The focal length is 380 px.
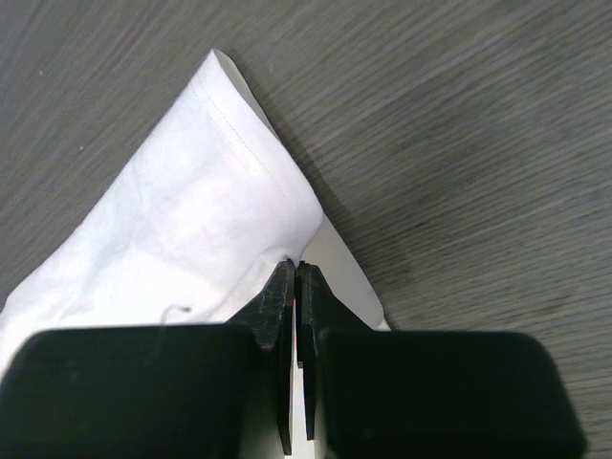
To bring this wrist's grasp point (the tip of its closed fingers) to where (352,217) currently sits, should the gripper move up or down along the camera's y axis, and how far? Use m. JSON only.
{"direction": "up", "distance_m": 0.023}

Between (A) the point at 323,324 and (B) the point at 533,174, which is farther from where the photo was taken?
(B) the point at 533,174

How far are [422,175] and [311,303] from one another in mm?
84

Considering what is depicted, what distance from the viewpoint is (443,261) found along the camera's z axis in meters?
0.158

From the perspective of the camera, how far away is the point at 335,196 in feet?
0.574

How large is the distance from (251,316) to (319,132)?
0.107 m

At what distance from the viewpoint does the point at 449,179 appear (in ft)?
0.493

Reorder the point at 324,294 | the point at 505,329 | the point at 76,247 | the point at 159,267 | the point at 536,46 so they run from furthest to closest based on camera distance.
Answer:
the point at 76,247 → the point at 159,267 → the point at 505,329 → the point at 536,46 → the point at 324,294

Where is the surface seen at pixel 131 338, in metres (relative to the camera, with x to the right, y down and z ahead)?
(-0.016, 0.010, 0.034)

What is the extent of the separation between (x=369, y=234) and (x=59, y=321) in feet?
0.817

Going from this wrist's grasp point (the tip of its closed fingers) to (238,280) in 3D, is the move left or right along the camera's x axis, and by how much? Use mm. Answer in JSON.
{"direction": "left", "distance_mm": 33}

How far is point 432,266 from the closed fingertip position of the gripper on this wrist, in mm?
57

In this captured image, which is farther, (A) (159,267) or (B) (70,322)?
(B) (70,322)

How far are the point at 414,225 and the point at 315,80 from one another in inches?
3.08

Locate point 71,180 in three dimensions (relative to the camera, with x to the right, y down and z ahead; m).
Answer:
(-0.171, -0.035, 0.269)

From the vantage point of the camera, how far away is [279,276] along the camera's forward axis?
0.124m

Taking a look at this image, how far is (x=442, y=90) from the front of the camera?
0.476 ft

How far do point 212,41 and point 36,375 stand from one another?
0.634 ft

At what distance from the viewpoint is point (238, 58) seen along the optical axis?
7.27 inches

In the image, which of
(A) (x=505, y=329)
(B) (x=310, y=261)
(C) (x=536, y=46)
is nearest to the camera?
(C) (x=536, y=46)

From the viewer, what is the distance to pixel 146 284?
224 mm

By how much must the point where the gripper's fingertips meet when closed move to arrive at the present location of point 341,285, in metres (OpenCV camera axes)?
(0.019, 0.008, 0.025)

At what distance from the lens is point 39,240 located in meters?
0.306

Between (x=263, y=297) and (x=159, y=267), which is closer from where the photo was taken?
(x=263, y=297)

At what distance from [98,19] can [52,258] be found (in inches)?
6.69

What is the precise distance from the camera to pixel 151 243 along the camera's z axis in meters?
0.217

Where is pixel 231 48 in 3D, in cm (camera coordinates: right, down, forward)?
(-3.8, -9.0, 18.5)
